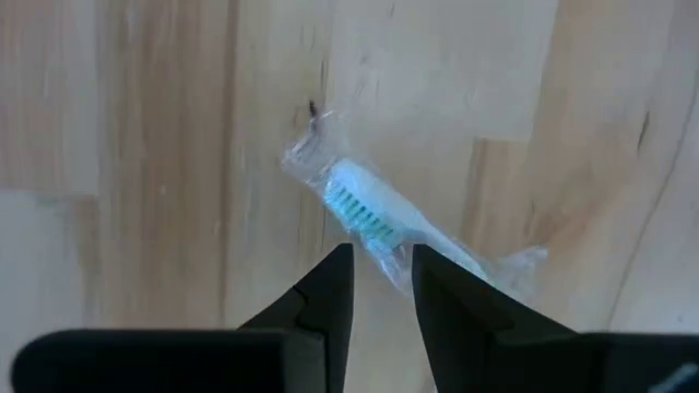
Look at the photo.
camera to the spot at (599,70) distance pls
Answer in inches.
Approximately 4.6 in

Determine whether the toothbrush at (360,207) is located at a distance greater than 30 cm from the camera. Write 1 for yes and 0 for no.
0

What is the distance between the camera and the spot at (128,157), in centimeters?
Approximately 9.7 cm

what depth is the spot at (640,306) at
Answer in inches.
Approximately 5.5 in

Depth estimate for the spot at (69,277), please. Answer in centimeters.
Approximately 10.0 cm

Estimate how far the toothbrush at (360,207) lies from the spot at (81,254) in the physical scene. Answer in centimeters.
Approximately 8.1 cm

